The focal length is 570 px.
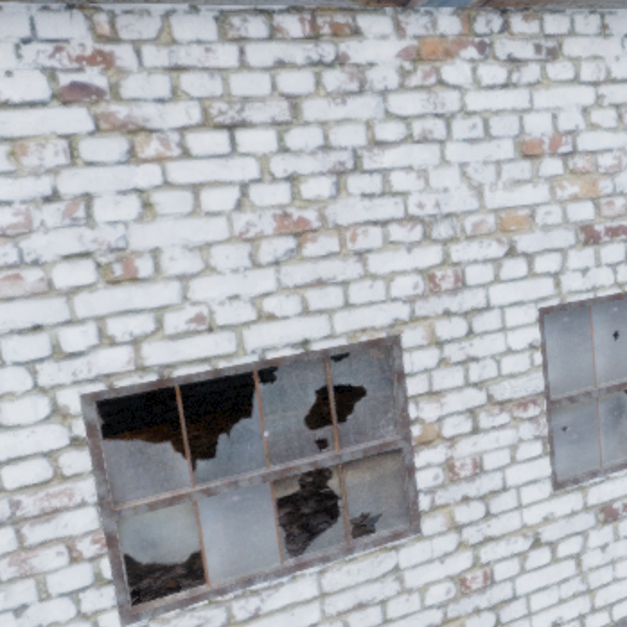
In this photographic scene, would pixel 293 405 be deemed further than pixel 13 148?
Yes

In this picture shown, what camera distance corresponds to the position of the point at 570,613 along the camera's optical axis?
21.5ft

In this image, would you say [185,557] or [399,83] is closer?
[399,83]

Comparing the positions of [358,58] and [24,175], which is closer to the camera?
[24,175]

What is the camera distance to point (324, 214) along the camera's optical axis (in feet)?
17.4

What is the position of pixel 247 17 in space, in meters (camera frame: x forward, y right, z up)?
(4.95, -0.56, 2.58)

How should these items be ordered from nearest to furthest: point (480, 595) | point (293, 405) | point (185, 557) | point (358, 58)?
point (358, 58)
point (480, 595)
point (185, 557)
point (293, 405)

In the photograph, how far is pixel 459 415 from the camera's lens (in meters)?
5.91

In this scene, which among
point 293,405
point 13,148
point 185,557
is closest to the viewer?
point 13,148

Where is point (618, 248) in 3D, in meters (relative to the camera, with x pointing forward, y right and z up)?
(6.14, 3.46, 0.73)

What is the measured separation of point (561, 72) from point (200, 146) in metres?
3.81

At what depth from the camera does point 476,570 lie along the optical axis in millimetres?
6188

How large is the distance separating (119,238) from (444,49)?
3.50 meters

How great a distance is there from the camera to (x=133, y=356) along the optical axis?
509 cm

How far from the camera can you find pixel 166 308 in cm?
510

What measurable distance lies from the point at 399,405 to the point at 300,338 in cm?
125

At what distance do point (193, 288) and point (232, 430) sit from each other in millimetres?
8678

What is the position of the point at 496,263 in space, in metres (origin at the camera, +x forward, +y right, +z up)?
(5.80, 1.92, 0.53)

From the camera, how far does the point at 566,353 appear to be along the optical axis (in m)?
15.4

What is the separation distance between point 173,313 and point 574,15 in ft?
16.6

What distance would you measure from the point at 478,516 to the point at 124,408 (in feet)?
33.6

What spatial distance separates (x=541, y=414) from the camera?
6.15m

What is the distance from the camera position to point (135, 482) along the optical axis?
11.3m
